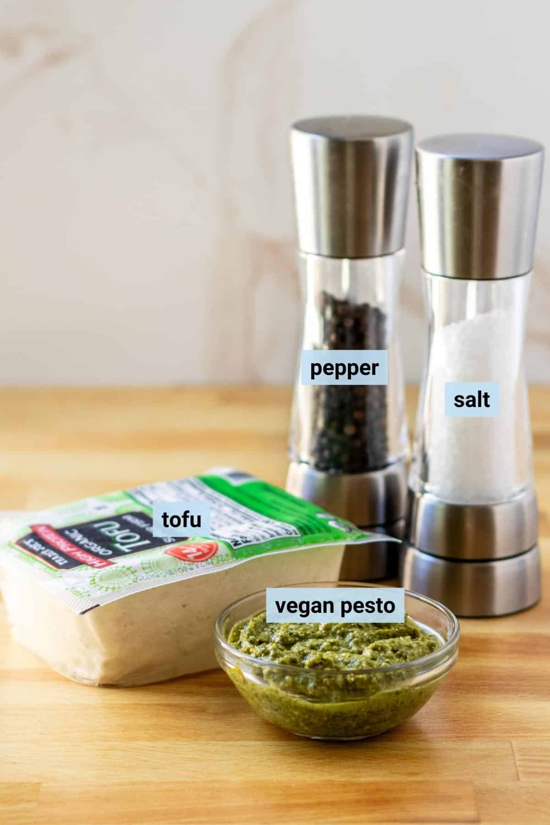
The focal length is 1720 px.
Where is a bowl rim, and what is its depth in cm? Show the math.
Pixel: (357, 671)
Edge pixels: (213, 631), (458, 638)
Apparent size = sqrt((458 - 213)^2 + (638 - 631)^2) = 245 px
Physical size: about 8.8 cm
Depth = focal length * physical size / apparent size = 1720 * 8.8 / 245 = 61.8 cm
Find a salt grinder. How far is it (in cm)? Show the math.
Pixel: (476, 349)
Edge pixels: (473, 613), (476, 134)
Apparent size = sqrt((476 - 473)^2 + (613 - 134)^2) = 479 px
Physical size: about 19.7 cm
Depth = focal length * physical size / apparent size = 1720 * 19.7 / 479 = 70.7 cm
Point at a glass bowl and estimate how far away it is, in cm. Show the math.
Pixel: (338, 687)
Edge pixels: (231, 679), (448, 671)
Apparent size = sqrt((448 - 231)^2 + (679 - 671)^2) = 217 px
Physical size: about 7.8 cm
Depth = focal length * physical size / apparent size = 1720 * 7.8 / 217 = 61.8 cm
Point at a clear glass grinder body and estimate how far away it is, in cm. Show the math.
Pixel: (476, 358)
Edge pixels: (470, 503), (476, 280)
Apparent size = sqrt((476 - 470)^2 + (503 - 280)^2) = 223 px
Physical size: about 9.2 cm
Depth = focal length * physical size / apparent size = 1720 * 9.2 / 223 = 71.0 cm
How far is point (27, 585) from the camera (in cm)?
67.4
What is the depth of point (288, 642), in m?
0.634
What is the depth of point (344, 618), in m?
0.642
